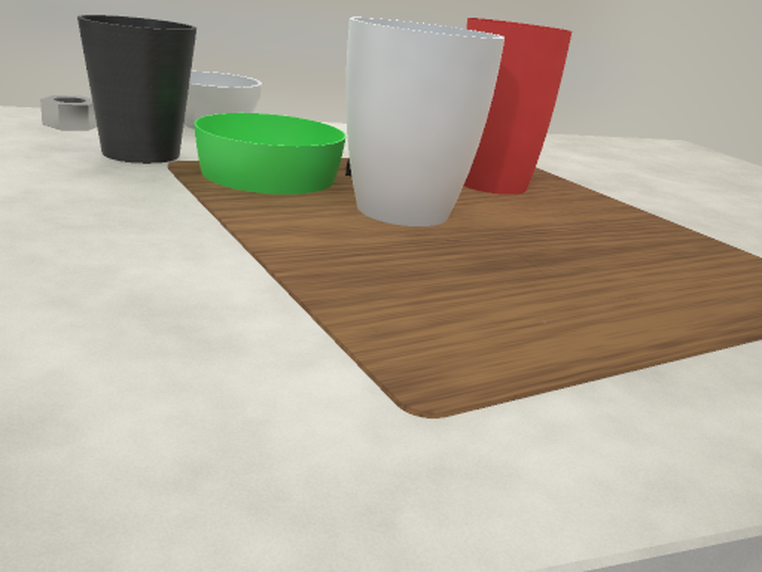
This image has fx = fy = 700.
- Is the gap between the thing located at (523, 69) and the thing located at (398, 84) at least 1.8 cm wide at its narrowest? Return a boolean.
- true
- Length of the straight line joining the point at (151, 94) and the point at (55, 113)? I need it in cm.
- ~13.9 cm
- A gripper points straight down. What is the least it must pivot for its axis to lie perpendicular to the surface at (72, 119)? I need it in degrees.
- ~90 deg
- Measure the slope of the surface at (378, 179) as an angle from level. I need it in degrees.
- ~77 deg
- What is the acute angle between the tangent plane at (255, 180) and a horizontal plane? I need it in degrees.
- ~78 deg
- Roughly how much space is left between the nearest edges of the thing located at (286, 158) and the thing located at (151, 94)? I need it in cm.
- ~1.5 cm
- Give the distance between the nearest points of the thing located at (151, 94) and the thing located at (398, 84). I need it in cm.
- ~12.0 cm
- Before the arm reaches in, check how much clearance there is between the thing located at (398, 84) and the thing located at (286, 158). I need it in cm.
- ~1.8 cm
